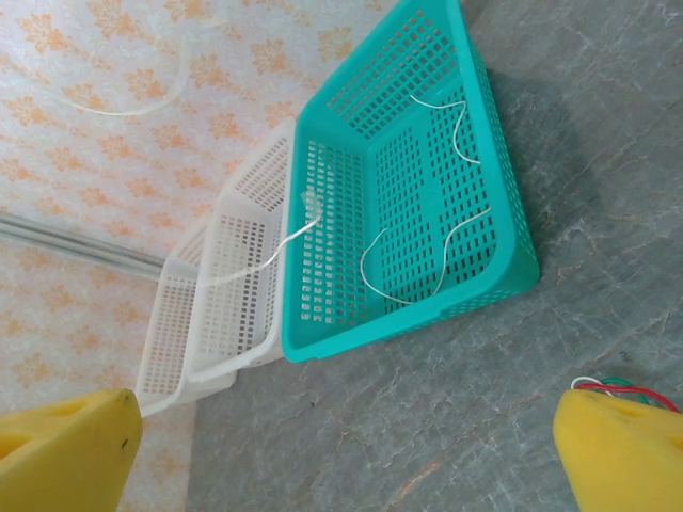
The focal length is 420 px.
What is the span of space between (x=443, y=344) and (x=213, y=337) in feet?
1.280

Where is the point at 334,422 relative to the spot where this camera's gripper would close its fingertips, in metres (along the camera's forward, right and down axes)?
(0.386, -0.013, 0.161)

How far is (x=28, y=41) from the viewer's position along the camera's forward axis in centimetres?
53.3

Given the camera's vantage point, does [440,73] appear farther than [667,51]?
Yes

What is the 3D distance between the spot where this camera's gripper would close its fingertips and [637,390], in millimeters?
248

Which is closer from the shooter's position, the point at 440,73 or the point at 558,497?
the point at 558,497

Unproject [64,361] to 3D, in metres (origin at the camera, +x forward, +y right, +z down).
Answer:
(0.750, -0.511, 0.197)

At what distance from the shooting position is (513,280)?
0.301m

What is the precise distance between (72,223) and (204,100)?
0.424m

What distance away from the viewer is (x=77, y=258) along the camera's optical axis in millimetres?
850

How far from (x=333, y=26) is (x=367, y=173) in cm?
19.9

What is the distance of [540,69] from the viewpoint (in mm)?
400

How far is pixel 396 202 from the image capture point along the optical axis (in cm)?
50.7

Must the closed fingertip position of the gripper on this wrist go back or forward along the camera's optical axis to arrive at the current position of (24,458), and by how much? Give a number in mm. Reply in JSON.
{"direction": "back", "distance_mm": 30}

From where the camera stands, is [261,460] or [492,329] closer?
[492,329]

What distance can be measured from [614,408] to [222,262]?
675mm

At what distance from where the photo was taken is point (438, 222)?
44.2cm

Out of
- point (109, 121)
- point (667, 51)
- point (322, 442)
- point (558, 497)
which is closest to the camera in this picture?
point (558, 497)

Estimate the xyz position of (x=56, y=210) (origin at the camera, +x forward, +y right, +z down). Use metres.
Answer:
(0.792, -0.556, -0.080)

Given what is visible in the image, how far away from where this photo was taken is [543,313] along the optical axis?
326mm

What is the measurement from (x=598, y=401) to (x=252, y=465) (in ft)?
1.976

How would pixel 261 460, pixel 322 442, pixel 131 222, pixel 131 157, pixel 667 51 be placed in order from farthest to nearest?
1. pixel 131 222
2. pixel 131 157
3. pixel 261 460
4. pixel 322 442
5. pixel 667 51

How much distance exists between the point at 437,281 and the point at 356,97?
0.266 meters

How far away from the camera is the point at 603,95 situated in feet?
1.121

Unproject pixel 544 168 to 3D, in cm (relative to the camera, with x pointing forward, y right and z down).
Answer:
(36.4, 17.5, -7.4)

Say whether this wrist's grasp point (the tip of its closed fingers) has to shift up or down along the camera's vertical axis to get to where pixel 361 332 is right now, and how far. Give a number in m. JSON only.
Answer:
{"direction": "down", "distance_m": 0.027}

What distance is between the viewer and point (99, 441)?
0.263 ft
